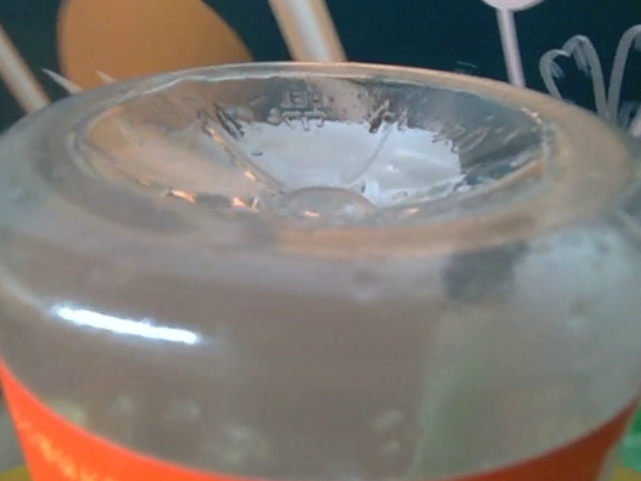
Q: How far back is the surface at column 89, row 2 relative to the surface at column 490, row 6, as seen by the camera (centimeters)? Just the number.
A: 10.5
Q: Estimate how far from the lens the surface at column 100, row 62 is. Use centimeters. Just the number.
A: 56.9
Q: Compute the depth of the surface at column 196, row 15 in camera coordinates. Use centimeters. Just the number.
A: 50.4
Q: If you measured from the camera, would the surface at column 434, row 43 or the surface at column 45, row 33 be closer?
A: surface at column 434, row 43
